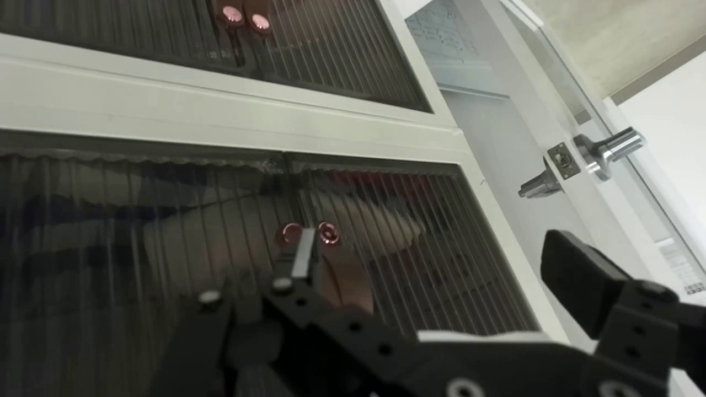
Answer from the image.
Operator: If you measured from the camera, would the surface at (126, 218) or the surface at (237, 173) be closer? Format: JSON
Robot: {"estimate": "surface at (126, 218)"}
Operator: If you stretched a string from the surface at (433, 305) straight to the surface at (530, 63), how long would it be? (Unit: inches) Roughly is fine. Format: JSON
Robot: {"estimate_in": 24}
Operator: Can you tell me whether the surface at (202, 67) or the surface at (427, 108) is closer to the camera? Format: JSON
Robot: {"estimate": "surface at (202, 67)"}
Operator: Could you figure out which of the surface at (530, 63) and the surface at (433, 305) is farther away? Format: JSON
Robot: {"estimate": "surface at (530, 63)"}
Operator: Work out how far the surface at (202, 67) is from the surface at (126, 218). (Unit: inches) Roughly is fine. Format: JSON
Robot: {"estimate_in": 5}
